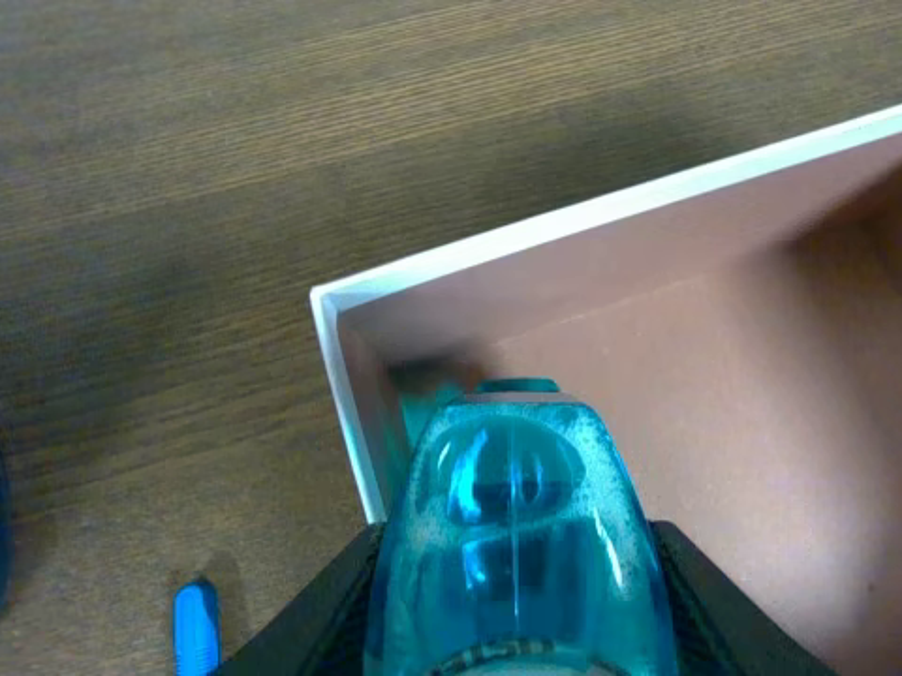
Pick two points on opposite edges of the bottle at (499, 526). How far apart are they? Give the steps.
Physical size ≈ 3.5 cm
Edges: (388, 526), (647, 526)
Size in pixels = 647 − 388 = 259 px
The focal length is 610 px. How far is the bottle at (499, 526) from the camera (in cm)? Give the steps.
Distance from the camera = focal length × physical size ÷ size in pixels = 610 × 3.5 ÷ 259 = 8.2 cm
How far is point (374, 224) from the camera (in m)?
0.24
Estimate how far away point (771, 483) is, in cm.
21.3
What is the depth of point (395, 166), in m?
0.24
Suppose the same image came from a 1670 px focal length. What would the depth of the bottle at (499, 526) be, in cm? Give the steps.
Distance from the camera = focal length × physical size ÷ size in pixels = 1670 × 3.5 ÷ 259 = 22.6 cm
